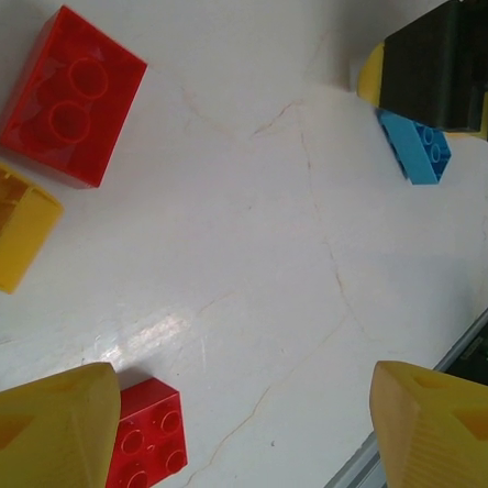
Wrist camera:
Sideways distance, fingertips to the red lego (millimeters)? Leave out the unit. Use signs: + is left.
55

Along the approach vector, what's the offset from the TCP to the red lego (millimeters)? Leave out the unit.
70

Up or down, going by the wrist camera, to point the end effector at the red lego?
up

